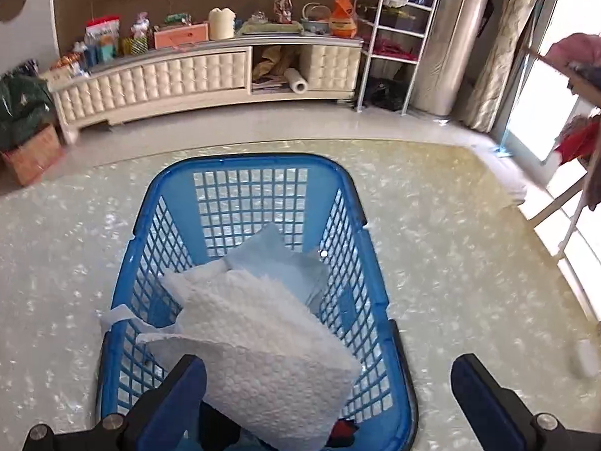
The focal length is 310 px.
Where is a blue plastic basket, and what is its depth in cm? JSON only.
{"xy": [203, 205], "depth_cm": 28.8}
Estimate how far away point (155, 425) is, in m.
0.066
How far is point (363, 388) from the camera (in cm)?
21.5
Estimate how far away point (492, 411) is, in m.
0.075
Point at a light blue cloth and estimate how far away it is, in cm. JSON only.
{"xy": [264, 255], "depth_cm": 29.3}
